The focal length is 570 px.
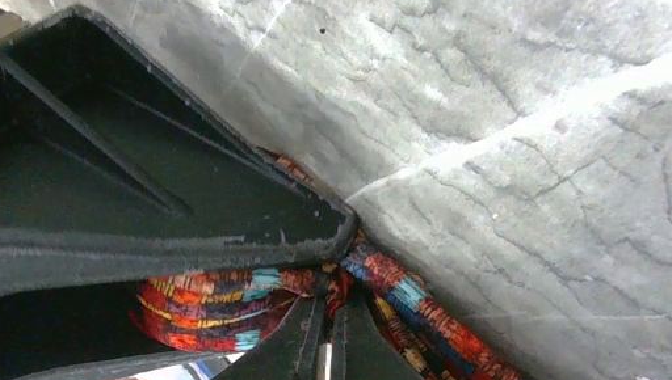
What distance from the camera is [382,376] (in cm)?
8.2

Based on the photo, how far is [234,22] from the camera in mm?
129

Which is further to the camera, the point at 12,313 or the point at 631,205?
the point at 12,313

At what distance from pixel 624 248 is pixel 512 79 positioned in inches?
1.15

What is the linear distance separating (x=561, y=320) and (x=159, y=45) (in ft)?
0.426

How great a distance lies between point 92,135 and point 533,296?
0.093 m

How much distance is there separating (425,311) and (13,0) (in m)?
0.236

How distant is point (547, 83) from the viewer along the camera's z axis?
7.6 cm

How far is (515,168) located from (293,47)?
5.3cm

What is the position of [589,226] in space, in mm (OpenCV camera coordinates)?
(38, 5, 83)

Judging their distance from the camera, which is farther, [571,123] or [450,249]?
[450,249]

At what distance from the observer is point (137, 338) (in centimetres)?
14.6

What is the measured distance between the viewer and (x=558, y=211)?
0.086 m

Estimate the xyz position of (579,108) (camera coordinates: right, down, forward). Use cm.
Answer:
(3.2, -1.1, 7.4)

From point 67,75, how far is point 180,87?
0.026 metres

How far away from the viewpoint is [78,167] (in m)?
0.122

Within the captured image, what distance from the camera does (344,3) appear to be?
0.324ft

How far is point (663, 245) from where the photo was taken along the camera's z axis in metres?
0.075

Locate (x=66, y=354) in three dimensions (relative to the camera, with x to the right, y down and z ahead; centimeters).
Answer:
(-6.7, 4.1, 14.0)

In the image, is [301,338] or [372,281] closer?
[301,338]

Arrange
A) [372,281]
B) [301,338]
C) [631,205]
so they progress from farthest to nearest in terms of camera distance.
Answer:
[372,281] → [301,338] → [631,205]

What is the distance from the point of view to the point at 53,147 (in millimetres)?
123

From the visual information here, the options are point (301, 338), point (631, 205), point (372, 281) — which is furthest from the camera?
point (372, 281)
